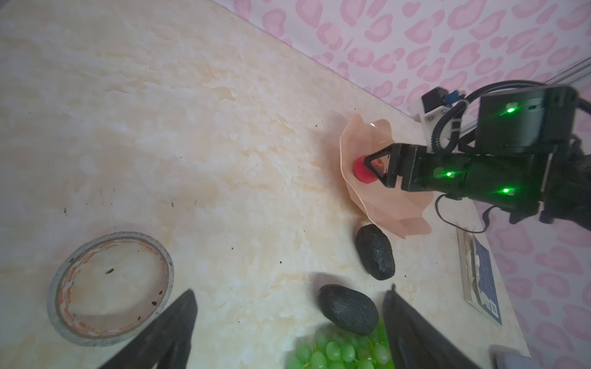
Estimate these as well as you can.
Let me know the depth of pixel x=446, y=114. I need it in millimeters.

Somewhere near 284 mm.

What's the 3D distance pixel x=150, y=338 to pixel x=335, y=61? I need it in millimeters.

roughly 652 mm

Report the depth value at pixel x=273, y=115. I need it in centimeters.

Looks like 39.5 cm.

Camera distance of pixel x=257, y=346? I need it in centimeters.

It's about 24.5 cm away.

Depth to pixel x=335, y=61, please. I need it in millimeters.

Close to 576 mm.

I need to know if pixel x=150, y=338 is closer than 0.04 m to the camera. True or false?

false

